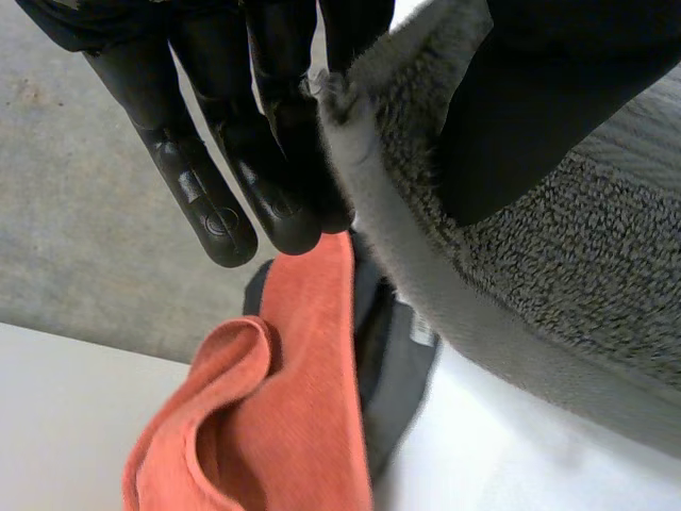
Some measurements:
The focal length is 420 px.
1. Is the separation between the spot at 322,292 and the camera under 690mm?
yes
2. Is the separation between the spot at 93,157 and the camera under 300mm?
no
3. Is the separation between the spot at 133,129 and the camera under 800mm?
yes
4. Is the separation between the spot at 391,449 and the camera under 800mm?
yes
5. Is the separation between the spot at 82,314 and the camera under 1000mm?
yes
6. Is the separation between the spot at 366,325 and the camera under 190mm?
no
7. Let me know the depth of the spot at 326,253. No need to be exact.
Maybe 394mm.
